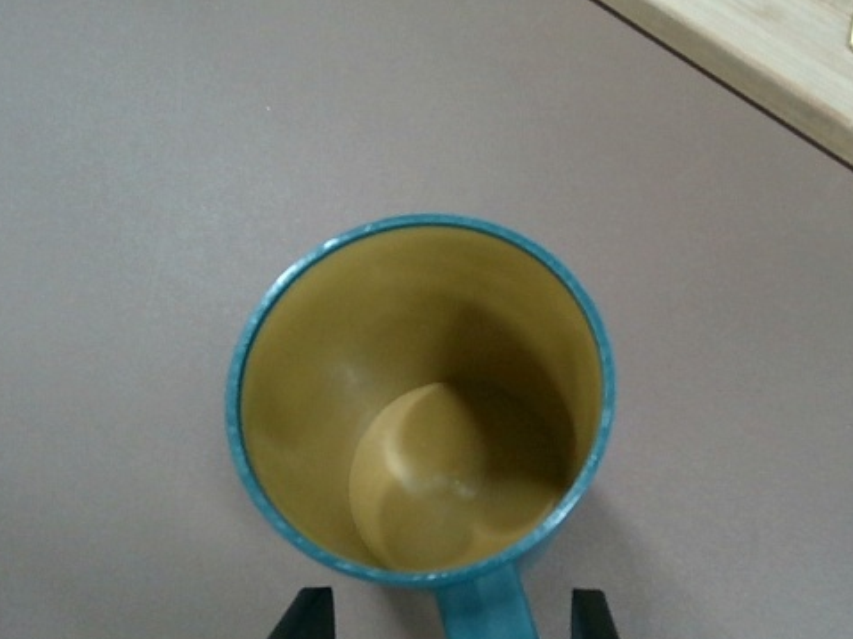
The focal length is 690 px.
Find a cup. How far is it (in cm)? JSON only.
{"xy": [422, 376], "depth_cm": 23.6}
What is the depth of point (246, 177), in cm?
28.6
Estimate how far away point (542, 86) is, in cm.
29.7
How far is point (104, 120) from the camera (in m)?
0.300
